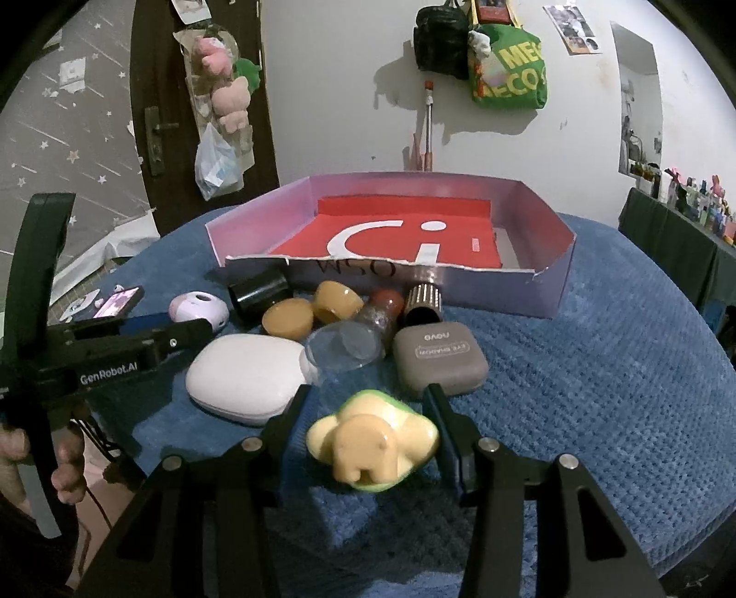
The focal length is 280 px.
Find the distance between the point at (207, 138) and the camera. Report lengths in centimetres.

Roughly 75.8 cm from the viewpoint.

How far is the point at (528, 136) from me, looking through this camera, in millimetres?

Roughly 893 mm from the viewpoint.

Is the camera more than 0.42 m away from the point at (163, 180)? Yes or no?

yes

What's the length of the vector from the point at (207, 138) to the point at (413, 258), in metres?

Approximately 1.014 m.

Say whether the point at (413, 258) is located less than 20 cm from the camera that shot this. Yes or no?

no

